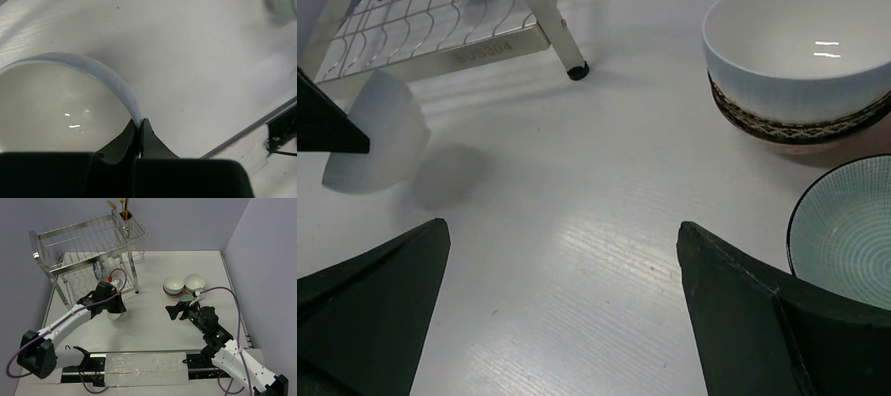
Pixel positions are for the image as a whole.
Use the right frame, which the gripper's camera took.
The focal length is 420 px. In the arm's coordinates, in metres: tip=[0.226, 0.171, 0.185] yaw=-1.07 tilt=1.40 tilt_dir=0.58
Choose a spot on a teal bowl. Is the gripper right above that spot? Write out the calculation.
Teal bowl: pixel (854, 233)
Spot straight below the gripper: (673, 319)
Offset right in the image ≈ 0.118 m
Offset up in the image ≈ 0.037 m
Image right, in the arm's axes = (cos(yaw), sin(yaw)) = (cos(-1.07), sin(-1.07)) = (0.480, -0.877)
Image up, in the arm's axes = (-sin(yaw), cos(yaw)) = (0.877, 0.480)
Move = offset right · image right + offset up · image up = 0.118 · (0.480, -0.877) + 0.037 · (0.877, 0.480) = (0.089, -0.086) m
New position = tip + move = (0.226, 0.171) + (0.089, -0.086) = (0.315, 0.085) m
Length of the move = √(0.089² + (-0.086)²) = 0.124 m
Lined up (within 0.02 m)? 0.124 ≥ 0.02, so no
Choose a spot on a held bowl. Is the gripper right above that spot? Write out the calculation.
Held bowl: pixel (377, 132)
Spot straight below the gripper: (673, 319)
Offset right in the image ≈ -0.202 m
Offset up in the image ≈ 0.140 m
Image right, in the arm's axes = (cos(yaw), sin(yaw)) = (cos(-1.07), sin(-1.07)) = (0.480, -0.877)
Image up, in the arm's axes = (-sin(yaw), cos(yaw)) = (0.877, 0.480)
Move = offset right · image right + offset up · image up = -0.202 · (0.480, -0.877) + 0.140 · (0.877, 0.480) = (0.026, 0.244) m
New position = tip + move = (0.226, 0.171) + (0.026, 0.244) = (0.252, 0.415) m
Length of the move = √(0.026² + 0.244²) = 0.245 m
Lined up (within 0.02 m)? 0.245 ≥ 0.02, so no
